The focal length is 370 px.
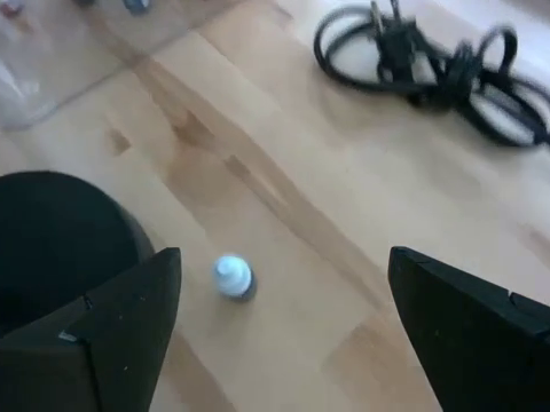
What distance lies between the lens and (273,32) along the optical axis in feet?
0.856

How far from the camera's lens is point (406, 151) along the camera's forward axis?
22.0 centimetres

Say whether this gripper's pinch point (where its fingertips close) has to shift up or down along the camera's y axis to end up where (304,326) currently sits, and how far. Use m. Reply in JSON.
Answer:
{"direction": "down", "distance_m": 0.043}

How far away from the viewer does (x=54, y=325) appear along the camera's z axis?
61 mm

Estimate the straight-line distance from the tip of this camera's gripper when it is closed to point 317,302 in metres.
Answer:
0.092

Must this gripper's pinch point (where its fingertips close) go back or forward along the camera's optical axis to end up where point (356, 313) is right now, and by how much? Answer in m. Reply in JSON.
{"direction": "forward", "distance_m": 0.082}

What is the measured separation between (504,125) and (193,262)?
0.613 feet

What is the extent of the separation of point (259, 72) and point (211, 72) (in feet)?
0.109

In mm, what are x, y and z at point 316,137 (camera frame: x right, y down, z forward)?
(25, -42, 228)

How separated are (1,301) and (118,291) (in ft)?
0.492

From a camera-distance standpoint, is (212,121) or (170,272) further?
(212,121)

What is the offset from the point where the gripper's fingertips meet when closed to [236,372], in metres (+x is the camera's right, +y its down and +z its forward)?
(-0.025, 0.065, 0.076)

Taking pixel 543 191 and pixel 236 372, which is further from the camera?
pixel 543 191

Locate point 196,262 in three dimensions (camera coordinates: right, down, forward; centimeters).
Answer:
(-4.4, 3.1, 20.7)

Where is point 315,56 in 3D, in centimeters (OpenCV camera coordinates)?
(2.6, -9.8, 24.4)

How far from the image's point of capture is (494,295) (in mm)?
79

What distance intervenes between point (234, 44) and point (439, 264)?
0.220 metres

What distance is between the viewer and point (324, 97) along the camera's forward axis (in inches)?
9.37

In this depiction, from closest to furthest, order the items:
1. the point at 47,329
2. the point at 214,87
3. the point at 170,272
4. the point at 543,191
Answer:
1. the point at 47,329
2. the point at 170,272
3. the point at 543,191
4. the point at 214,87

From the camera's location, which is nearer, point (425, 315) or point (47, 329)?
point (47, 329)

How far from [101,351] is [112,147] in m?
0.204

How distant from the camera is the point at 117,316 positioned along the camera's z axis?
0.065 meters

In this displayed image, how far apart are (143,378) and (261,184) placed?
0.498 ft

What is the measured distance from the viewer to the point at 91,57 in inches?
10.50

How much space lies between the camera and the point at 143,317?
7.7 cm

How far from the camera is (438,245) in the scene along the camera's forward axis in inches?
7.87

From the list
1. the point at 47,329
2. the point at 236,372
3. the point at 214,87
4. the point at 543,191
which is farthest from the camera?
the point at 214,87
